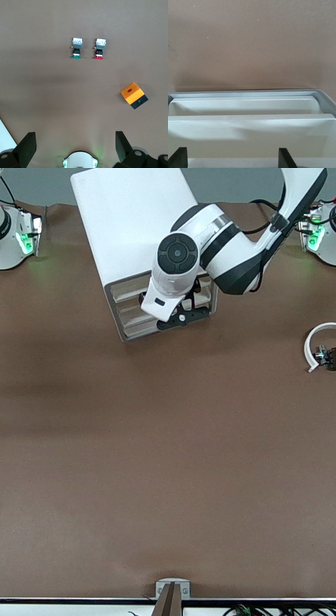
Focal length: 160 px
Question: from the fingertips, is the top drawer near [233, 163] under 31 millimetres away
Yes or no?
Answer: yes

